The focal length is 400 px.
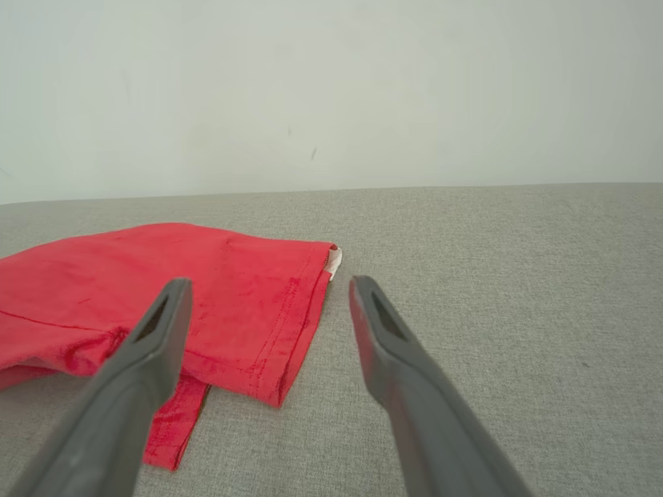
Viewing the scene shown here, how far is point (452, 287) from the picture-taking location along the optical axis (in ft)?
0.944

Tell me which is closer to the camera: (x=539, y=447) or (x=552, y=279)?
(x=539, y=447)

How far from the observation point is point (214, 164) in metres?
0.587

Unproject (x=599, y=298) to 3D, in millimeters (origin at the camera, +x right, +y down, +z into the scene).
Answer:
(173, 32, 276)

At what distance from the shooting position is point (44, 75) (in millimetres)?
527

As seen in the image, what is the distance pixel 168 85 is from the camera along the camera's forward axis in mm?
526

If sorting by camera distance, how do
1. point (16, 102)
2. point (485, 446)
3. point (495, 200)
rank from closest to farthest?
point (485, 446) < point (495, 200) < point (16, 102)

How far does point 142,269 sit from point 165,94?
1.244 feet

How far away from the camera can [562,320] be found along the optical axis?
0.261m

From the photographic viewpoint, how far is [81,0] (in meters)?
0.472

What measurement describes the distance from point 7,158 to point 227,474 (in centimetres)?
70.9

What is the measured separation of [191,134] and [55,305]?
40.2cm

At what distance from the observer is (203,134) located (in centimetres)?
56.2

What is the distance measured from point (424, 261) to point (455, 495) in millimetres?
261

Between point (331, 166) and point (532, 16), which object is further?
point (331, 166)

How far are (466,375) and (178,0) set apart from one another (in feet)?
1.719

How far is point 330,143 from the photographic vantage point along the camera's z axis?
0.559 meters

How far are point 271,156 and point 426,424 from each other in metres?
0.540

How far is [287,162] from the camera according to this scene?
579mm

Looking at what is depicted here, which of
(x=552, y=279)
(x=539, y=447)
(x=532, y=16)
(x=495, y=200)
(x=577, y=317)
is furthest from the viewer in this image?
(x=532, y=16)

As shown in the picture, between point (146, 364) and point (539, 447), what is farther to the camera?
point (539, 447)

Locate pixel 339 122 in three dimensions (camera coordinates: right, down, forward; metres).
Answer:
(0.009, -0.172, 0.541)

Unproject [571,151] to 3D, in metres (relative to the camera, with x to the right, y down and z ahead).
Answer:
(0.306, -0.125, 0.540)
